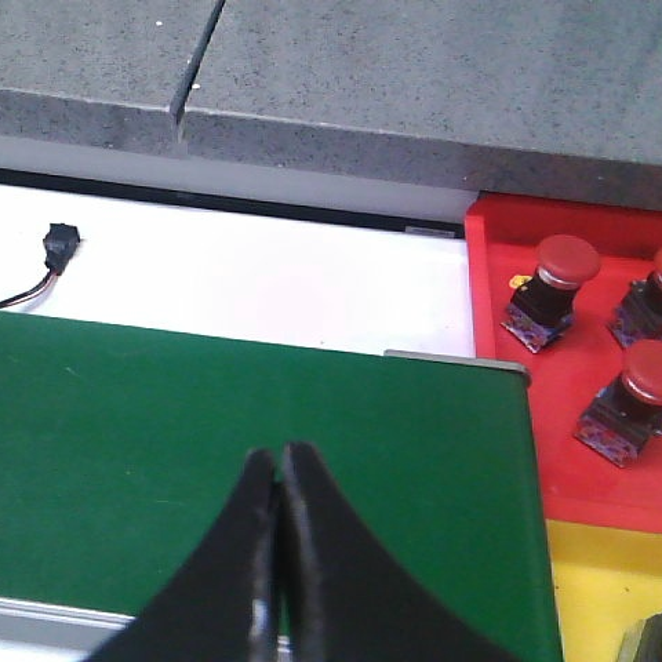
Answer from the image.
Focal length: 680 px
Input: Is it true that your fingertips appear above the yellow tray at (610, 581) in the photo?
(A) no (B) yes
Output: (B)
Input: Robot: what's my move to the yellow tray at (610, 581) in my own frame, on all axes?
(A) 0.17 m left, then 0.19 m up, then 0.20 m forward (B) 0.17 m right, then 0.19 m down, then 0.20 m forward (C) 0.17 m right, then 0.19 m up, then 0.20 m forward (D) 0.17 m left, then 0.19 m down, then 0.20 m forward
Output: (B)
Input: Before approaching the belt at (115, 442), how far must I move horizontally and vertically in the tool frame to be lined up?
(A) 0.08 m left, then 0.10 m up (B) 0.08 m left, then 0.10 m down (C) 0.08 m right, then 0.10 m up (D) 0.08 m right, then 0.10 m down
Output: (B)
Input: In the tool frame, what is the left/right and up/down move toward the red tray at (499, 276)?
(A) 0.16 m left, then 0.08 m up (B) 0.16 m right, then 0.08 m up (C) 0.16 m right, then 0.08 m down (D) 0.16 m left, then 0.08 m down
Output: (C)
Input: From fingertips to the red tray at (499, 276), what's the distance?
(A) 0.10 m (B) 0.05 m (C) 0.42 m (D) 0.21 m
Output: (C)
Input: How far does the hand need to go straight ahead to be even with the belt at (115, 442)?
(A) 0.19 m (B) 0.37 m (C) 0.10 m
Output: (A)
